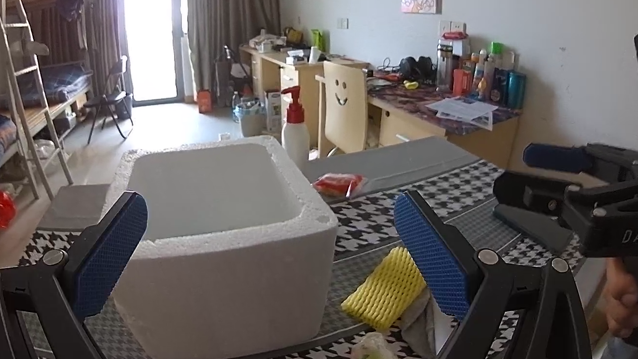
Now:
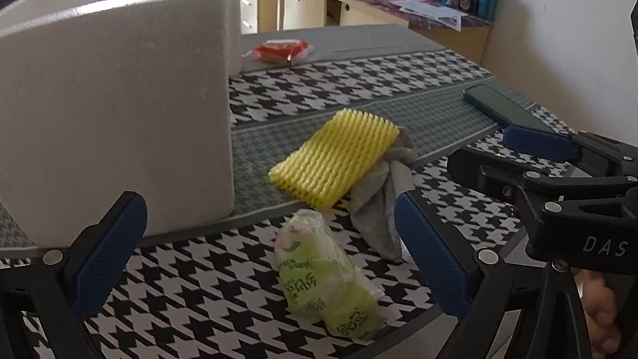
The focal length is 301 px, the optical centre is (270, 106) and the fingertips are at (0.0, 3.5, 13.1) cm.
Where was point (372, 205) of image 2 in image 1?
[416, 323]
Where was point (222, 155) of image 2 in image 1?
[319, 307]
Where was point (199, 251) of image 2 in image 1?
out of view
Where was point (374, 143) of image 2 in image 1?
[419, 281]
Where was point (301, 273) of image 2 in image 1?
out of view
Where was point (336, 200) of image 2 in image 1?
[392, 322]
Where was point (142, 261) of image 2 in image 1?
out of view
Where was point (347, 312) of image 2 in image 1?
out of view
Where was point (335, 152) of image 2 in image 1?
[391, 287]
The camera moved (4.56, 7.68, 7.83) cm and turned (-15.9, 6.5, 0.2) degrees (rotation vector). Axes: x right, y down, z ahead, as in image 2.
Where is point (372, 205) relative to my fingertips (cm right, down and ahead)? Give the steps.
In image 1: (416, 323)
Lens distortion: too large to triangulate
Depth ≈ 21.4 cm
Right of the camera ≈ 7.9 cm
Down from the camera ≈ 7.6 cm
From the fingertips = (right, down, depth) - fingertips = (7.9, 7.6, 21.4) - (0.0, 3.5, 13.1) = (7.9, 4.1, 8.3) cm
Would the fingertips close on that exact spot? no
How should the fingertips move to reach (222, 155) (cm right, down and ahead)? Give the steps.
In image 1: (319, 307)
Lens distortion: too large to triangulate
Depth ≈ 17.7 cm
Right of the camera = (x - centre x) * depth / focal length = (222 - 270) * 17.7 / 301 = -2.8 cm
Down from the camera = (y - centre y) * depth / focal length = (155 - 106) * 17.7 / 301 = 2.9 cm
From the fingertips = (right, down, depth) - fingertips = (-2.8, 2.9, 17.7) - (0.0, 3.5, 13.1) = (-2.8, -0.6, 4.6) cm
Would the fingertips close on that exact spot? no
